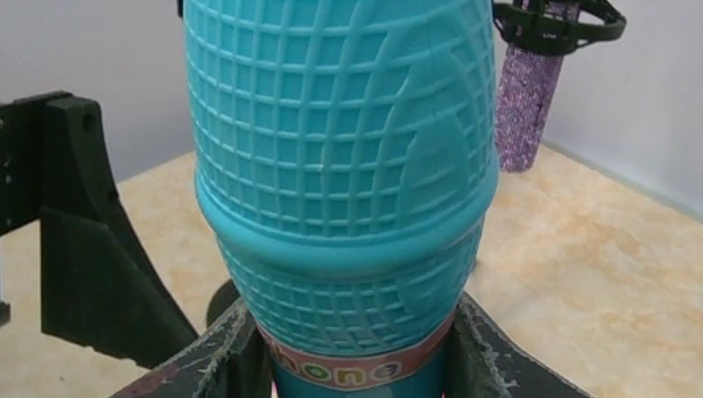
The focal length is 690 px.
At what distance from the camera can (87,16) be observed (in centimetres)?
76.2

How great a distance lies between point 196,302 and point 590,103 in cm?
48.5

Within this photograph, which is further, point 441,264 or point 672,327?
point 672,327

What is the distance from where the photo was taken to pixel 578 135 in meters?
0.805

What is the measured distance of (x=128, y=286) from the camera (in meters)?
0.271

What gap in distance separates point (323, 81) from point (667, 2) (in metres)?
0.675

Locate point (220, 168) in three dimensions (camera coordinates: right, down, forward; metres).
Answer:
(-0.017, -0.004, 0.087)

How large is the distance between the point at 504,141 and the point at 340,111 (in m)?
0.420

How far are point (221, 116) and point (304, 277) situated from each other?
24mm

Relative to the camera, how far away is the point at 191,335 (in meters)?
0.274

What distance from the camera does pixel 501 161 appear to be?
492 millimetres

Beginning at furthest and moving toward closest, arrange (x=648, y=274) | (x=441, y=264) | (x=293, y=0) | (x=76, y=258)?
(x=648, y=274) > (x=76, y=258) > (x=441, y=264) > (x=293, y=0)

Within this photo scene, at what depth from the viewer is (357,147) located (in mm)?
79

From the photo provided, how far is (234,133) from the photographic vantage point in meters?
0.082

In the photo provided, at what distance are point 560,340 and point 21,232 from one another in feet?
1.867

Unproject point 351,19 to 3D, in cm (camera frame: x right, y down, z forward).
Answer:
(0.0, -1.9, 7.2)

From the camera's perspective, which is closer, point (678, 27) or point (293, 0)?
point (293, 0)

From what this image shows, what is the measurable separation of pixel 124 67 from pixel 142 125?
0.080 m

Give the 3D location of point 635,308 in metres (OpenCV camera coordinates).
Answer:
(0.250, 0.096, 0.588)

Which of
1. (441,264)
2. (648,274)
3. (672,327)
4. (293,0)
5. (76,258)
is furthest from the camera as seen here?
(648,274)

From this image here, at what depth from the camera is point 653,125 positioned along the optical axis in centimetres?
71.8

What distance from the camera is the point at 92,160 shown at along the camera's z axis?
27.0cm
